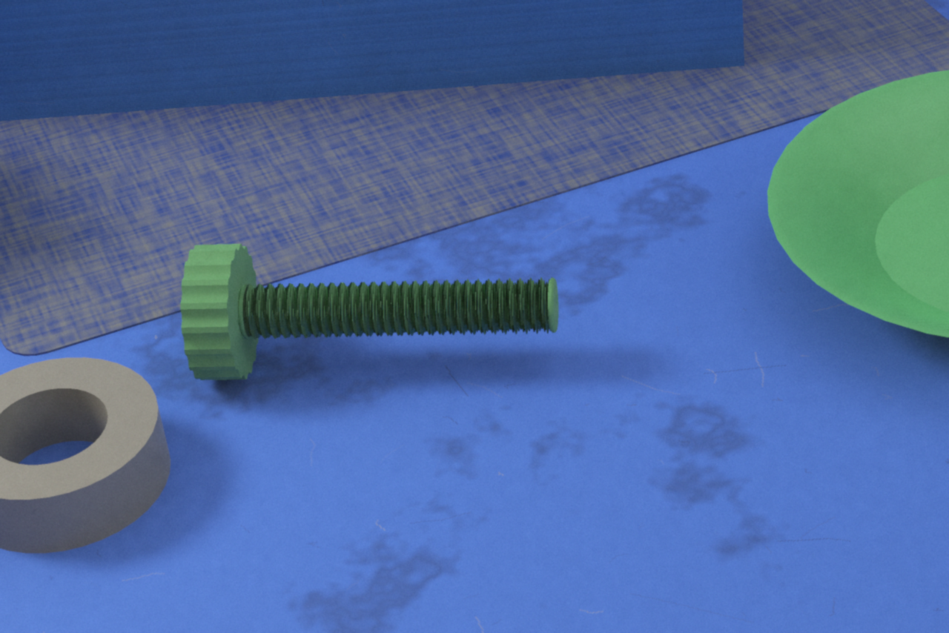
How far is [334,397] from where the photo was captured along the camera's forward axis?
0.64 m

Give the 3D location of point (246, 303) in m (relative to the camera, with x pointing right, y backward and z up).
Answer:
(-0.064, -0.636, 0.004)

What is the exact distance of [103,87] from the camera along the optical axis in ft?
2.52

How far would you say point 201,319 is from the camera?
0.63 m

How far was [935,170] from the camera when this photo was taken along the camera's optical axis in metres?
0.69

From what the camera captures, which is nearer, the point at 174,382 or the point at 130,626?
the point at 130,626

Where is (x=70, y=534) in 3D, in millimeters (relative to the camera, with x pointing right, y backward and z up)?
(-106, -596, -57)

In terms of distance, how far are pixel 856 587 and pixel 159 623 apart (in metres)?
0.17

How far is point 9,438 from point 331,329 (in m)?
0.09

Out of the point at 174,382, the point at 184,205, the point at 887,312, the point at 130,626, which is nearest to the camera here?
the point at 130,626

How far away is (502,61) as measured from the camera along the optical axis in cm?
75.8

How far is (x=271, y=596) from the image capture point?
1.894ft

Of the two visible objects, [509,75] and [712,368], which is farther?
[509,75]

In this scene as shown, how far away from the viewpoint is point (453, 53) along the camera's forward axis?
756 mm

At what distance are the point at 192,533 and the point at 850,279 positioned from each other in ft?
0.64

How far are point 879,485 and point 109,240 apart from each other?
26.0 cm

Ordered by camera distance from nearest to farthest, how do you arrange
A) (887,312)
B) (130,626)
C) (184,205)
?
(130,626) < (887,312) < (184,205)

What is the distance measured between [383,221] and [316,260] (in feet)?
0.09

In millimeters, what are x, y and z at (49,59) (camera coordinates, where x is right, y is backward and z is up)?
(-142, -761, 86)

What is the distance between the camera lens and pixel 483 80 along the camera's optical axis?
76.2cm

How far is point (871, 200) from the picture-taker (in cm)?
67.8

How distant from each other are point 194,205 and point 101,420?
0.385ft
